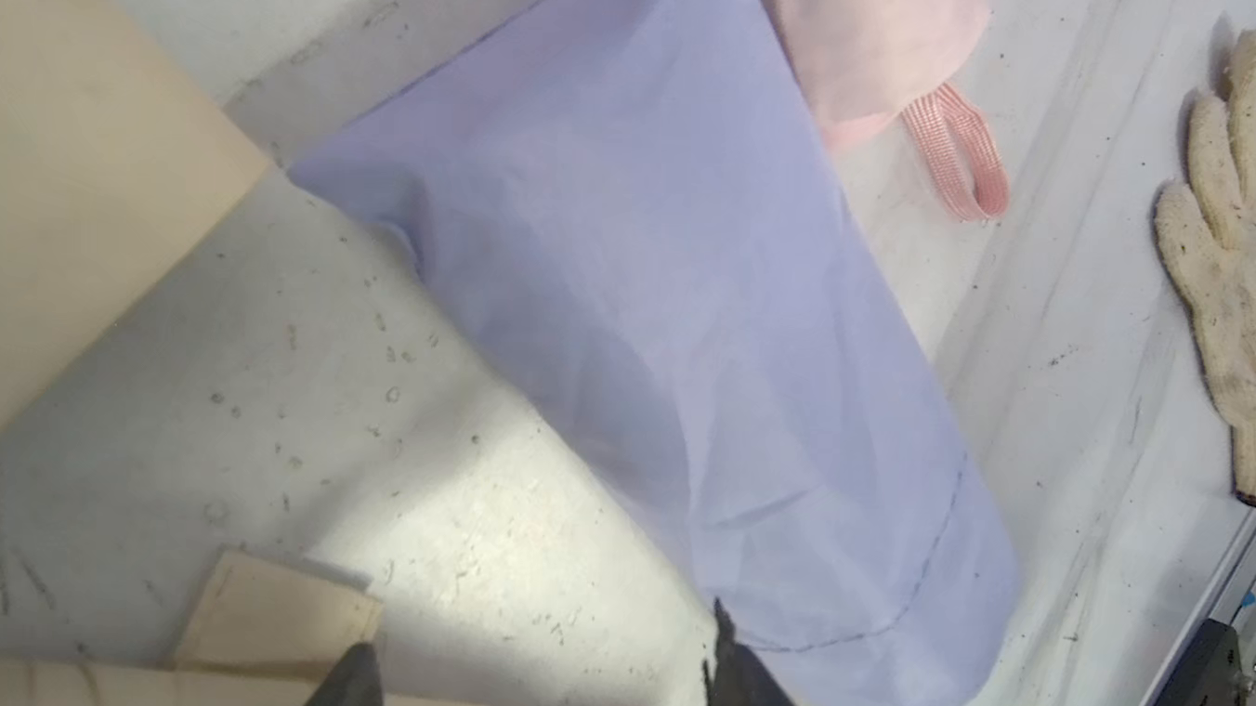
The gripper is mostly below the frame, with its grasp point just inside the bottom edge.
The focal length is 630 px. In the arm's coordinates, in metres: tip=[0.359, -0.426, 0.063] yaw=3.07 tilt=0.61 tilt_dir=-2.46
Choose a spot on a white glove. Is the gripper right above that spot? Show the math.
White glove: at (1232, 224)
Where the gripper would land: (473, 573)
Gap right in the image ~ 0.336 m
Gap up in the image ~ 0.078 m
Image right, in the arm's axes = (cos(yaw), sin(yaw)) = (cos(3.07), sin(3.07)) = (-0.997, 0.072)
Image up, in the arm's axes = (-sin(yaw), cos(yaw)) = (-0.072, -0.997)
Move = gap right * image right + gap up * image up = 0.336 * (-0.997, 0.072) + 0.078 * (-0.072, -0.997) = (-0.341, -0.054) m
New position = tip + move = (0.359, -0.426) + (-0.341, -0.054) = (0.018, -0.480) m
Length of the move = sqrt((-0.341)**2 + (-0.054)**2) = 0.345 m
Lined up (within 0.02 m)? 0.345 >= 0.02, so no
